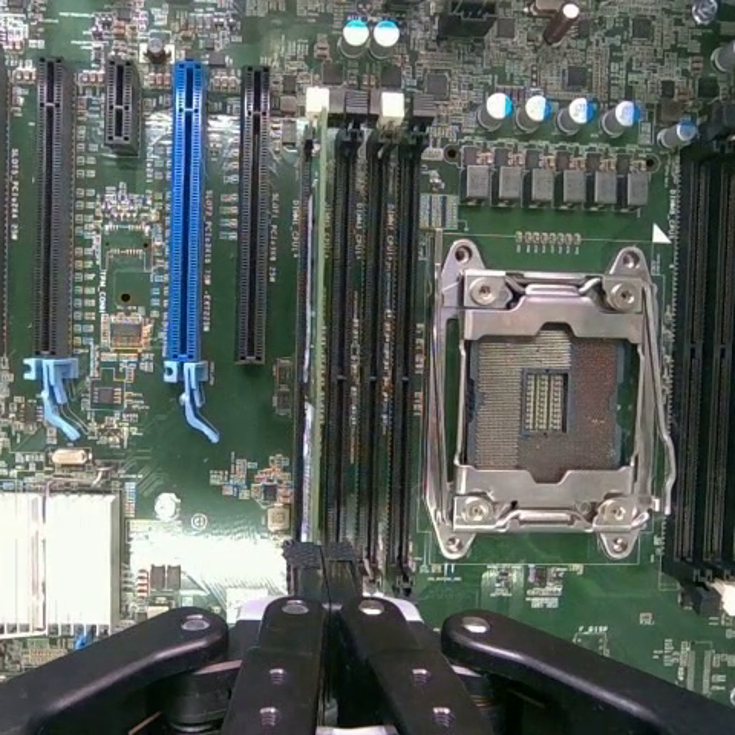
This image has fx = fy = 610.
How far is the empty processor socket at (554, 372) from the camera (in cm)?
19.7
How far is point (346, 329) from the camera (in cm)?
19.2
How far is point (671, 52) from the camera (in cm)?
19.7
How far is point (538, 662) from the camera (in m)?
0.09
